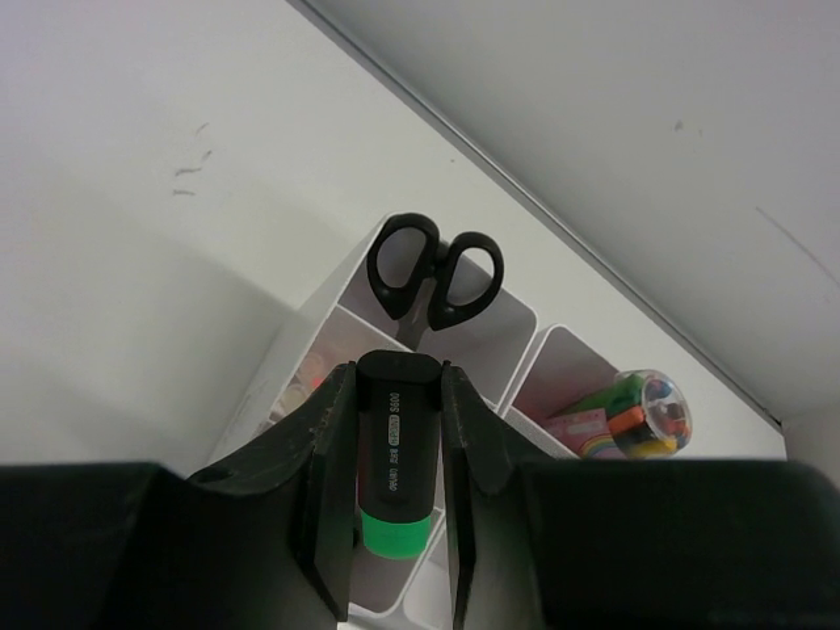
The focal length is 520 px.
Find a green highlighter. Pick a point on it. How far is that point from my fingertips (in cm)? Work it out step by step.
Where the fingertips would meet: pixel (401, 379), depth ≈ 14.9 cm
Green highlighter: pixel (398, 390), depth ≈ 13.2 cm
Forward = object depth - fingertip depth = 13.2 - 14.9 = -1.7 cm
Right of the fingertips ≈ 0.0 cm
Down from the fingertips ≈ 0.1 cm
Total distance = sqrt(forward^2 + right^2 + down^2) = sqrt((-1.7)^2 + 0.0^2 + 0.1^2) = 1.7 cm
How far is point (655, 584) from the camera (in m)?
0.029
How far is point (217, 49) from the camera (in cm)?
38.3
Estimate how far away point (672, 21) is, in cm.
43.3
